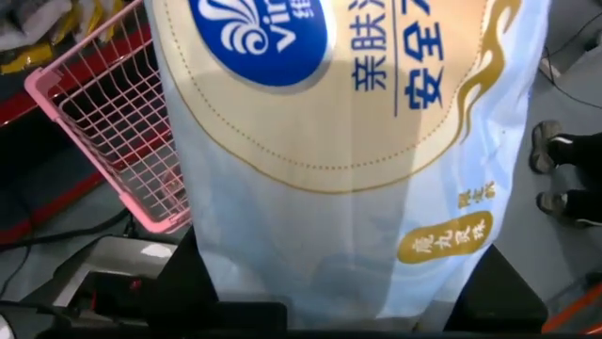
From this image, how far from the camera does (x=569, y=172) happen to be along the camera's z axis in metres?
1.314

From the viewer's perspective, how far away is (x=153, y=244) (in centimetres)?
91.6

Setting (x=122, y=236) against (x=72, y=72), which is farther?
(x=122, y=236)

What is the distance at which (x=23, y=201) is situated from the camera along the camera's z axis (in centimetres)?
95.4

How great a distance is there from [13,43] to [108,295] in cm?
68.5

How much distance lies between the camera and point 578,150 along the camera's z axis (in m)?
1.231

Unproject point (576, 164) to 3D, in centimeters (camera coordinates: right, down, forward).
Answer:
(114.3, -2.9, 127.8)

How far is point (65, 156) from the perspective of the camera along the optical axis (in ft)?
3.197

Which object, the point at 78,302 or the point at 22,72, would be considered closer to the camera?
the point at 22,72

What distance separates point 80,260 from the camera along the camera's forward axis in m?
0.875

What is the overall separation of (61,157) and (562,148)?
6.260 ft

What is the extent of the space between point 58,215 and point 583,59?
231.9 cm

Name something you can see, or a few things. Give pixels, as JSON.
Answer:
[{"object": "tissue pack", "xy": [348, 161]}]

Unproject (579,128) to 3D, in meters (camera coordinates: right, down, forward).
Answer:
(1.270, -0.197, 1.400)

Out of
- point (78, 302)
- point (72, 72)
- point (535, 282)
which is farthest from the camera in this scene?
point (535, 282)

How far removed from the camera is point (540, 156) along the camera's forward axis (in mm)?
1321

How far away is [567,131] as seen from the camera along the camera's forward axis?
4.585 ft

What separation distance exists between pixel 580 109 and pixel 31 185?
7.374 ft
